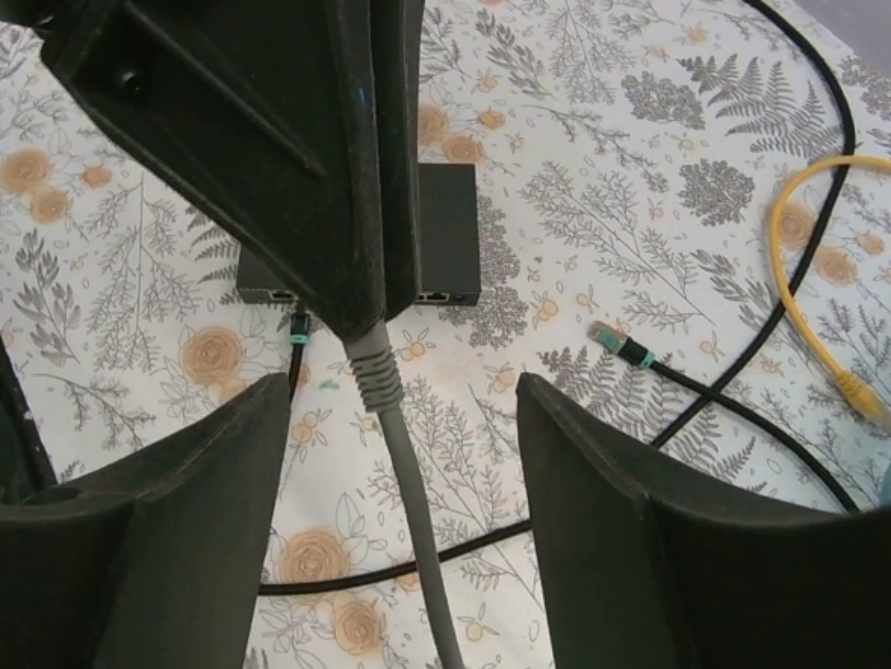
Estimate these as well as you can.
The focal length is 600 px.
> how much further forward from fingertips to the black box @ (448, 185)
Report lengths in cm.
25.3 centimetres
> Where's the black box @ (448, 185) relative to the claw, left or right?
right
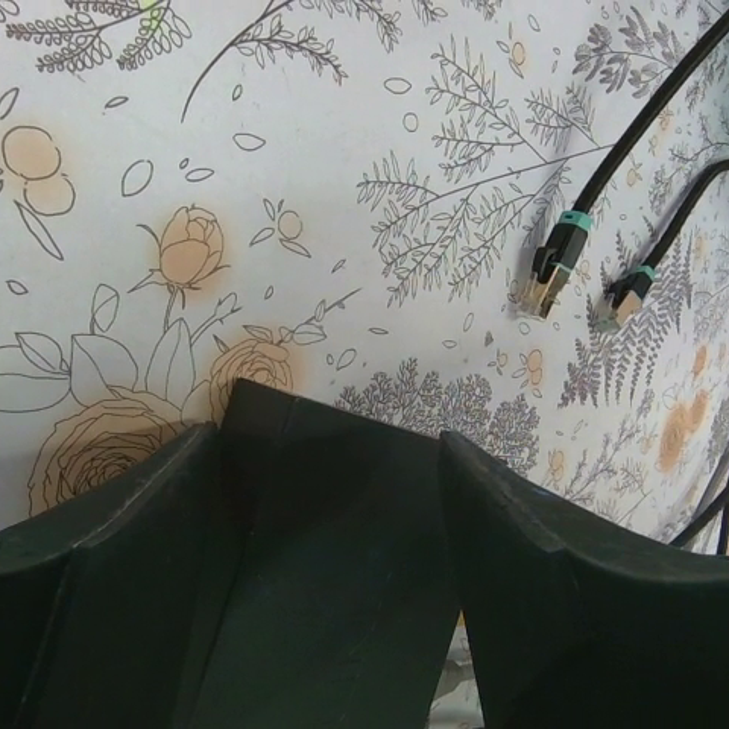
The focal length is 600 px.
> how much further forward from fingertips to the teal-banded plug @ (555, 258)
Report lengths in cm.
9.5 centimetres
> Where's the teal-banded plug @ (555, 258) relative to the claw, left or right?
right
